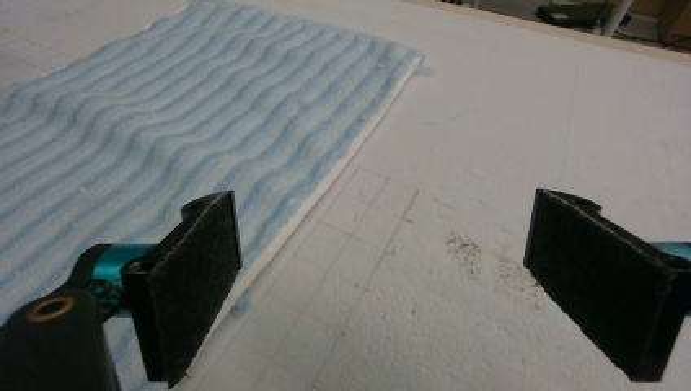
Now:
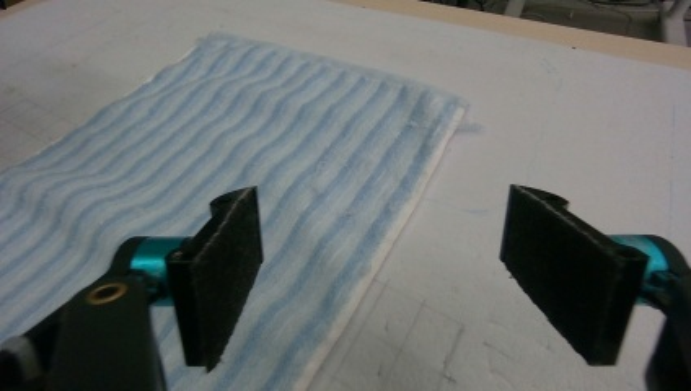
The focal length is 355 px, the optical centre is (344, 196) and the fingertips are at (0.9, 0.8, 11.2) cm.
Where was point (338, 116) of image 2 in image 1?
[318, 59]
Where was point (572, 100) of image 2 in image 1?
[505, 58]
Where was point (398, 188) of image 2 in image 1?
[368, 106]
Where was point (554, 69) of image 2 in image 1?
[492, 37]
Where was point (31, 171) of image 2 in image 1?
[41, 85]
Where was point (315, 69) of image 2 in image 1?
[297, 26]
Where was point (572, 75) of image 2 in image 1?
[506, 42]
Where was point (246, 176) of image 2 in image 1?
[242, 95]
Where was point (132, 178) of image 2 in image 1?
[139, 95]
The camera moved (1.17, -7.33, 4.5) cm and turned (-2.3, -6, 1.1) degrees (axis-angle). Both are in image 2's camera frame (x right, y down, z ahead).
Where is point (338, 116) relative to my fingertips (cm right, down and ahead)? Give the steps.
Match in image 1: (318, 59)
Lens distortion: small
Without the rotation = (318, 59) rotated by (2.3, 6, -1.1) degrees = (352, 43)
Disparity in y = 43 - 116 = -73 px
Pixels from centre = 43 - 196 = -153 px
Depth = (focal length × move down - pixels from centre × move ahead) / disparity = (355 × (-7.33) - (-153) × 4.5) / (-73) = (-2602.15 - (-688.5)) / (-73) = -1913.65 / (-73) = 26.2 cm
Right of the camera = (x - centre x) × depth / focal length = (338 - 344) × 26.2 / 355 = -0.4 cm
Down from the camera = (y - centre y) × depth / focal length = (116 - 196) × 26.2 / 355 = -5.9 cm
Offset = (right, down, depth) - fingertips = (-0.4, -5.9, 26.2) - (0.9, 0.8, 11.2) = (-1.3, -6.7, 15.0) cm
Would closing now pinch that exact spot? no
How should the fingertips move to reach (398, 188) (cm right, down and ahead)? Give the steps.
Match in image 1: (368, 106)
Lens distortion: small
Without the rotation = (368, 106) rotated by (2.3, 6, -1.1) degrees = (404, 89)
Disparity in y = 89 - 188 = -99 px
Pixels from centre = 89 - 196 = -107 px
Depth = (focal length × move down - pixels from centre × move ahead) / disparity = (355 × (-7.33) - (-107) × 4.5) / (-99) = (-2602.15 - (-481.5)) / (-99) = -2120.65 / (-99) = 21.4 cm
Right of the camera = (x - centre x) × depth / focal length = (398 - 344) × 21.4 / 355 = 3.3 cm
Down from the camera = (y - centre y) × depth / focal length = (188 - 196) × 21.4 / 355 = -0.5 cm
Offset = (right, down, depth) - fingertips = (3.3, -0.5, 21.4) - (0.9, 0.8, 11.2) = (2.4, -1.3, 10.2) cm
Would closing now pinch that exact spot? no
